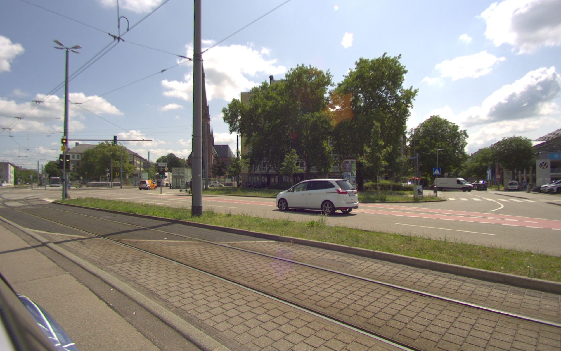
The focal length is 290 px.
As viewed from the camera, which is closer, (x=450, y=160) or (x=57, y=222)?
(x=57, y=222)

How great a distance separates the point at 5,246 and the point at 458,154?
257 feet

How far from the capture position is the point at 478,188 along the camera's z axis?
60.6 metres

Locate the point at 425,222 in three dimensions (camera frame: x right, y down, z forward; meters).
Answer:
(5.79, 1.81, 11.32)

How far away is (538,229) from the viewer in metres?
9.77

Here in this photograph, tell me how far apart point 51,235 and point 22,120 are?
14884 mm

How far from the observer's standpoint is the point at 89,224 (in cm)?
1095

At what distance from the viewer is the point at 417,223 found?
36.8 ft

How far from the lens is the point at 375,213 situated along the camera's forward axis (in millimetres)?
14949

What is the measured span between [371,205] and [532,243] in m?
6.16

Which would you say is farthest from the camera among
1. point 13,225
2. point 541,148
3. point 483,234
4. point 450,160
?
point 541,148

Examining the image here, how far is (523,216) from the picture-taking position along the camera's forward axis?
45.5 ft

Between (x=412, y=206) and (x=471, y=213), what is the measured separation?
5.16 metres

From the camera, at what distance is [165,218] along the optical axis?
11.8 m

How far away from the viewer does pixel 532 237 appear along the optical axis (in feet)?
26.8

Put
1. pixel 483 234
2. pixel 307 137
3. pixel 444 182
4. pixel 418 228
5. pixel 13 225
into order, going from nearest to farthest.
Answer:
pixel 483 234 < pixel 418 228 < pixel 13 225 < pixel 307 137 < pixel 444 182

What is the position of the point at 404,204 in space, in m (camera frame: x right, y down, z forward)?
(9.45, 2.18, 21.46)

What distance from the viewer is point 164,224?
34.3 feet

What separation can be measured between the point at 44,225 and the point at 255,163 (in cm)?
4936

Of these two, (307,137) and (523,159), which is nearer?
(307,137)

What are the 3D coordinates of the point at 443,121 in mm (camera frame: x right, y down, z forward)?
(39934, -12272, 69673)

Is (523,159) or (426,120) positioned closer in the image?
(523,159)

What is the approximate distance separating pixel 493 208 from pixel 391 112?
74.4ft
